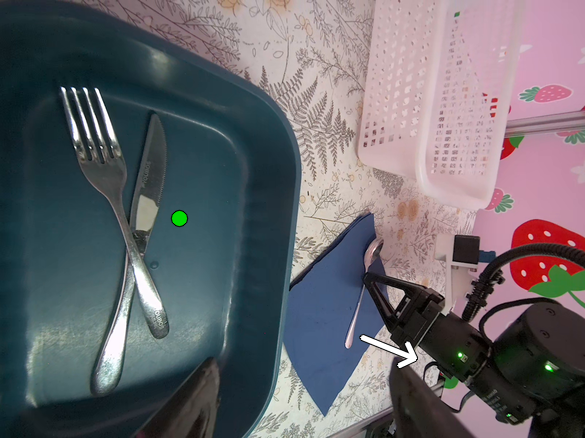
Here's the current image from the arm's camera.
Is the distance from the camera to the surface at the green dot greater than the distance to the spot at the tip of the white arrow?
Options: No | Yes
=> No
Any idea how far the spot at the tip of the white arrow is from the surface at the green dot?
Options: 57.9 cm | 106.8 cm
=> 57.9 cm
